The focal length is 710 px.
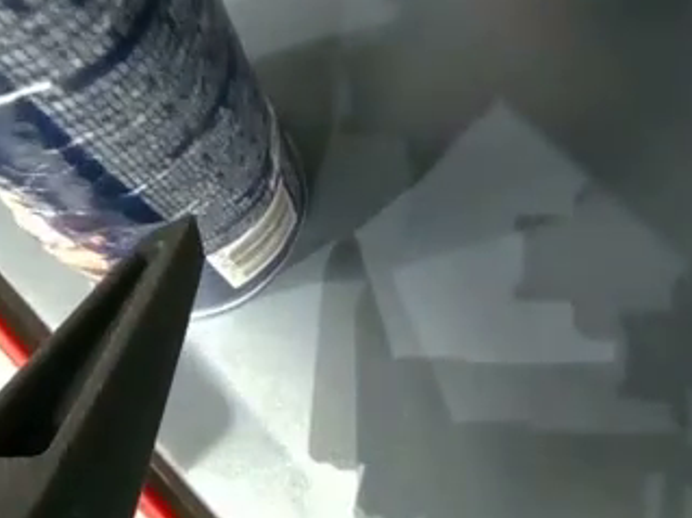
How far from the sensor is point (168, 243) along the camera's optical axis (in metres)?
0.12

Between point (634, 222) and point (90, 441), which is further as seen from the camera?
point (634, 222)

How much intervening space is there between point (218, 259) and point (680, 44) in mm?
164

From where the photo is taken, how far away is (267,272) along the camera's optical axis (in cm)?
20.7

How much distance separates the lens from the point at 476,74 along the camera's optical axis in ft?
0.74

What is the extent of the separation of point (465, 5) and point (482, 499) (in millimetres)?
157

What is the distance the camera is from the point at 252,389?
0.682 feet

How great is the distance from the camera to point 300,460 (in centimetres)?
20.1

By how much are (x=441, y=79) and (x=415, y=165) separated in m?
0.03

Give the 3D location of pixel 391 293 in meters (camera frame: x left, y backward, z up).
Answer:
(-0.014, -0.211, -0.010)

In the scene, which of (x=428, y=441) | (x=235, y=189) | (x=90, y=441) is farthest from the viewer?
(x=428, y=441)

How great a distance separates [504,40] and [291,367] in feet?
0.41

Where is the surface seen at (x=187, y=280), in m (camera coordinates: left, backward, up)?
(0.026, -0.121, -0.004)

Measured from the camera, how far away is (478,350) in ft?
0.67

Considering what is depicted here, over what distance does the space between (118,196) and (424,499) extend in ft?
0.38

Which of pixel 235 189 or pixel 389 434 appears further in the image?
pixel 389 434

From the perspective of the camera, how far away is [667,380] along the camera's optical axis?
199 mm

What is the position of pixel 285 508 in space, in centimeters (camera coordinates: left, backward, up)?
(1.6, -19.8, -6.9)

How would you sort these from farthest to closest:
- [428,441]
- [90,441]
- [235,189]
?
[428,441] → [235,189] → [90,441]

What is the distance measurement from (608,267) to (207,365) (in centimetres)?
12.2

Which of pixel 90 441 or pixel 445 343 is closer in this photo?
pixel 90 441

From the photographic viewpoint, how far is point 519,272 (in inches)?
8.26

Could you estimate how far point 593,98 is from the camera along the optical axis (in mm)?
222
